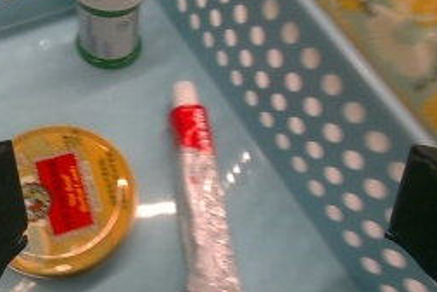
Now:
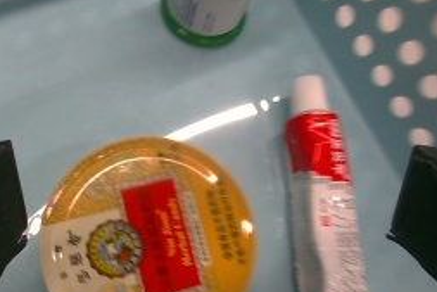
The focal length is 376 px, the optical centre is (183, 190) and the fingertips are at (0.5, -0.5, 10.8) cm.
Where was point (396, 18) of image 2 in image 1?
[233, 35]
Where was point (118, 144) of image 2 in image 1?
[33, 131]
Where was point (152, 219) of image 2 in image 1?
[58, 181]
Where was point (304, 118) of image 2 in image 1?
[178, 110]
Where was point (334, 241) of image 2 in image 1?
[201, 194]
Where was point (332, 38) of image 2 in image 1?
[206, 56]
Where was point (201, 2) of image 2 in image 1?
[97, 35]
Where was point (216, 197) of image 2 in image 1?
[106, 164]
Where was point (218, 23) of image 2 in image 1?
[114, 49]
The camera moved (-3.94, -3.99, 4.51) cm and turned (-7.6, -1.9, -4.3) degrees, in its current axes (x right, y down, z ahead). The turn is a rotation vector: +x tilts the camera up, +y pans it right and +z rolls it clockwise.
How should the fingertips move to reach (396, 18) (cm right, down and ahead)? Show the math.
In image 1: (233, 35)
Lens distortion: small
Corrected for the turn = (233, 35) rotated by (7.6, 1.9, 4.3) degrees = (264, -23)
Shift in x = 264 - 396 = -132 px
Pixels from centre = 264 - 183 = 81 px
Depth = (focal length · move right - pixels from centre · move ahead) / shift = (376 · (-3.94) - 81 · 4.51) / (-132) = (-1481.44 - 365.31) / (-132) = -1846.75 / (-132) = 14.0 cm
Right of the camera = (x - centre x) · depth / focal length = (396 - 183) · 14.0 / 376 = 7.9 cm
Down from the camera = (y - centre y) · depth / focal length = (18 - 190) · 14.0 / 376 = -6.4 cm
Offset = (right, down, depth) - fingertips = (7.9, -6.4, 14.0) - (0.5, -0.5, 10.8) = (7.4, -5.9, 3.2) cm
Would closing now pinch that exact spot? no
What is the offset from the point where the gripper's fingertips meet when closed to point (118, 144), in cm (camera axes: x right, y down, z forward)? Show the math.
In image 1: (33, 131)
Lens distortion: small
Corrected for the turn = (33, 131) rotated by (7.6, 1.9, 4.3) degrees = (50, 69)
Shift in y = 69 - 144 = -75 px
Pixels from centre = 69 - 190 = -121 px
Depth = (focal length · move down - pixels from centre · move ahead) / shift = (376 · (-3.99) - (-121) · 4.51) / (-75) = (-1500.24 - (-545.71)) / (-75) = -954.53 / (-75) = 12.7 cm
Right of the camera = (x - centre x) · depth / focal length = (118 - 183) · 12.7 / 376 = -2.2 cm
Down from the camera = (y - centre y) · depth / focal length = (144 - 190) · 12.7 / 376 = -1.6 cm
Offset = (right, down, depth) - fingertips = (-2.2, -1.6, 12.7) - (0.5, -0.5, 10.8) = (-2.7, -1.1, 1.9) cm
Would closing now pinch that exact spot? no
